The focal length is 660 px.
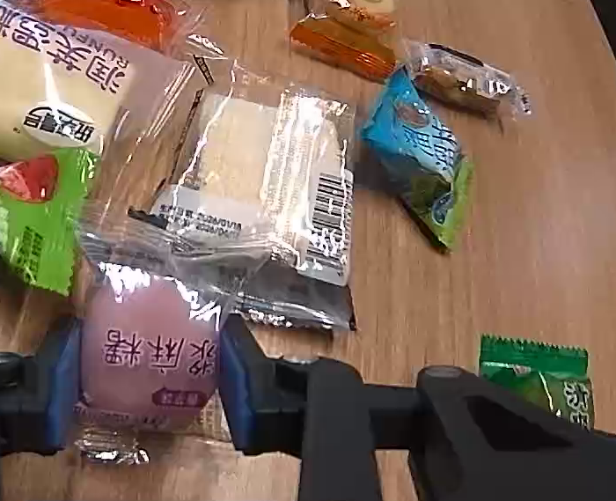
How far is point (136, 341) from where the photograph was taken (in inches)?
5.35

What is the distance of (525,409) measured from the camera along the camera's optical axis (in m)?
0.094

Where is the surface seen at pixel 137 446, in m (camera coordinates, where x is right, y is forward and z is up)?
(-0.041, 0.158, -0.050)

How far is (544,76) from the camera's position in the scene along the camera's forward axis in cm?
35.0

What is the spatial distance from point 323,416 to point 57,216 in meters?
0.093

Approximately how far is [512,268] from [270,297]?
118 mm

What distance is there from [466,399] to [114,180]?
4.77 inches

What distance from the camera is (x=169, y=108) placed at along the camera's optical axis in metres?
0.195

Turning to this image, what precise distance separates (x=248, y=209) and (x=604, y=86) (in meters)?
0.299

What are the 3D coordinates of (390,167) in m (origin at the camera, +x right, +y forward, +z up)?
(0.029, 0.230, 0.028)

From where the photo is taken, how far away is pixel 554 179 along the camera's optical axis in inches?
12.02

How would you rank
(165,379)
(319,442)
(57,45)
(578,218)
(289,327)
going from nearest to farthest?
(319,442) < (165,379) < (57,45) < (289,327) < (578,218)

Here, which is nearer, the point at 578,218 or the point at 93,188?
the point at 93,188

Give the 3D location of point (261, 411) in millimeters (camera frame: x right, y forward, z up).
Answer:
(-7, 105, -26)

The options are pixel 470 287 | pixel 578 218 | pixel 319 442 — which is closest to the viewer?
pixel 319 442

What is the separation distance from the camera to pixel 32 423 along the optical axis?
92 millimetres

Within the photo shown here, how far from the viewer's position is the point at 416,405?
102mm

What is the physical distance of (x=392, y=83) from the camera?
23.7cm

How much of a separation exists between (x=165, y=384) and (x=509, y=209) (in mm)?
188

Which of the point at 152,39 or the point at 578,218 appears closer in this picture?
the point at 152,39

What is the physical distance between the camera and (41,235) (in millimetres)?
145

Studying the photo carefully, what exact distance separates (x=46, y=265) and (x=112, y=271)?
0.016 meters
